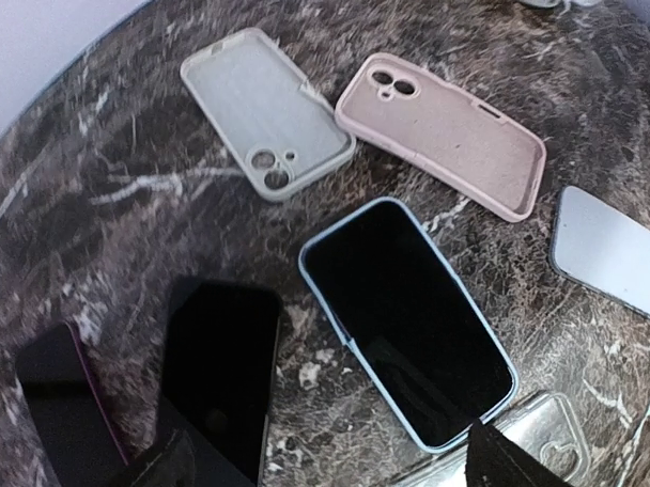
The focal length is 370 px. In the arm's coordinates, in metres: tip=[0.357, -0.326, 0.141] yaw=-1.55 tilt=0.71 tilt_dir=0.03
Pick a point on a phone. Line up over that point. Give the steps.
Phone: at (397, 303)
Going straight down, the gripper lands at: (332, 405)
Offset right in the picture ~ 0.038 m
Offset up in the picture ~ 0.058 m
Picture right, in the arm's axes = (cos(yaw), sin(yaw)) = (cos(-1.55), sin(-1.55)) = (0.021, -1.000)
Picture up, in the arm's axes = (-sin(yaw), cos(yaw)) = (1.000, 0.021)
Move = offset right * picture right + offset up * picture up = 0.038 * (0.021, -1.000) + 0.058 * (1.000, 0.021) = (0.059, -0.037) m
New position = tip + move = (0.357, -0.326) + (0.059, -0.037) = (0.416, -0.363) m
Length of the move = sqrt(0.059**2 + (-0.037)**2) = 0.070 m
Lined up already (within 0.02 m)? 0.070 >= 0.02, so no
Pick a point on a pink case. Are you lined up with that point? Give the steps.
Pink case: at (397, 106)
Going straight down, the gripper lands at: (332, 405)
Offset right in the picture ~ 0.050 m
Offset up in the picture ~ 0.194 m
Picture right, in the arm's axes = (cos(yaw), sin(yaw)) = (cos(-1.55), sin(-1.55)) = (0.021, -1.000)
Picture up, in the arm's axes = (-sin(yaw), cos(yaw)) = (1.000, 0.021)
Move = offset right * picture right + offset up * picture up = 0.050 * (0.021, -1.000) + 0.194 * (1.000, 0.021) = (0.195, -0.046) m
New position = tip + move = (0.357, -0.326) + (0.195, -0.046) = (0.552, -0.372) m
Length of the move = sqrt(0.195**2 + (-0.046)**2) = 0.200 m
Lined up (within 0.02 m)? 0.200 >= 0.02, so no
